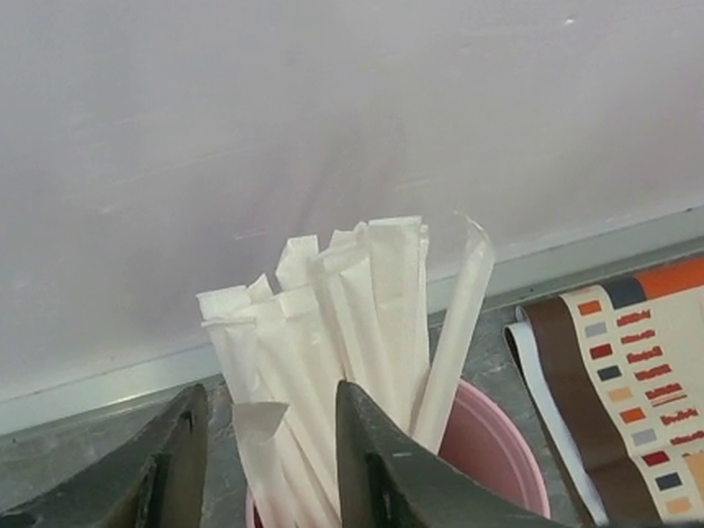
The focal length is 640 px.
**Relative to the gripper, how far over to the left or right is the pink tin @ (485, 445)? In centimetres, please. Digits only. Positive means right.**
7.9

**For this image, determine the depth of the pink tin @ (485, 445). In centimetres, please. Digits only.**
24.0

